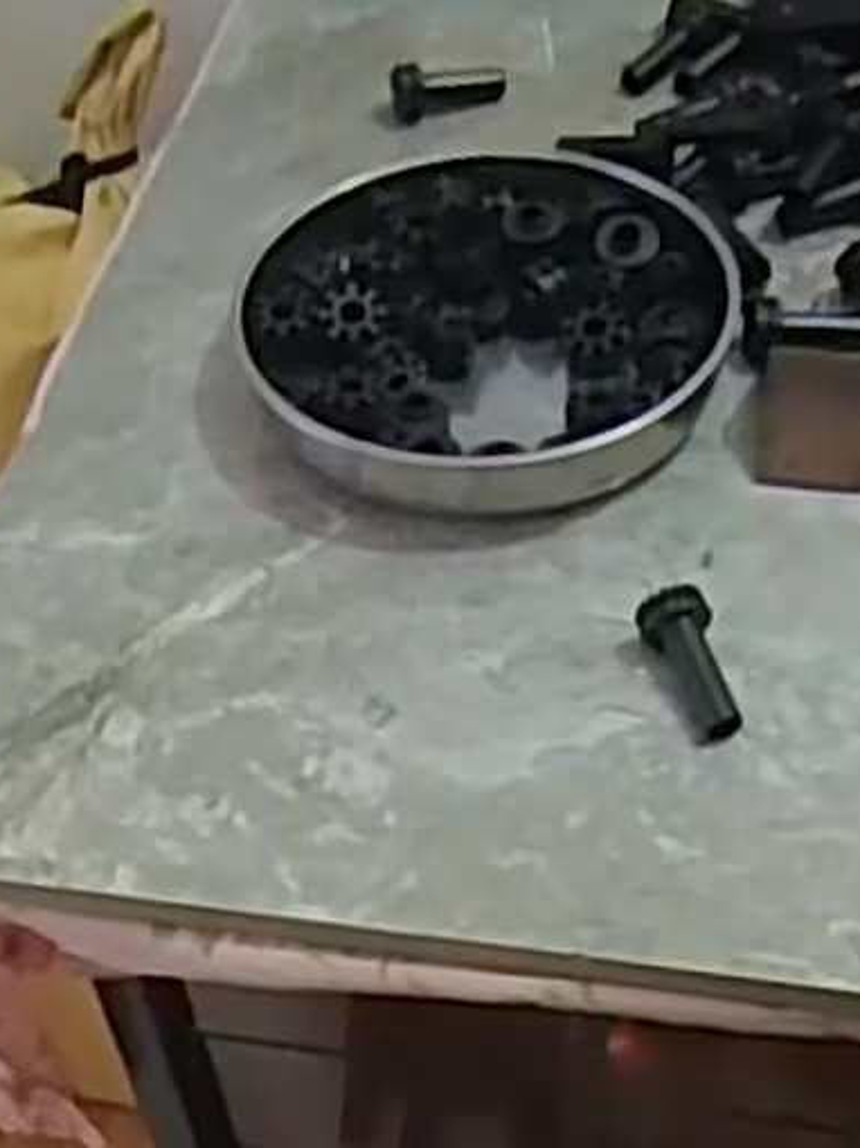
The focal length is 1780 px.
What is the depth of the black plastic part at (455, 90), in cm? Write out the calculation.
Edges: (391, 102), (505, 73)
True size ~ 4.0 cm
Size in the image = sqrt((505 - 391)**2 + (102 - 73)**2) = 118 px
Distance = focal length * true size / size in the image = 1780 * 4.0 / 118 = 60.3 cm
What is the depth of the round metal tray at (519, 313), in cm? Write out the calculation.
Edges: (232, 325), (743, 325)
True size ~ 14.7 cm
Size in the image = 743 - 232 = 511 px
Distance = focal length * true size / size in the image = 1780 * 14.7 / 511 = 51.2 cm
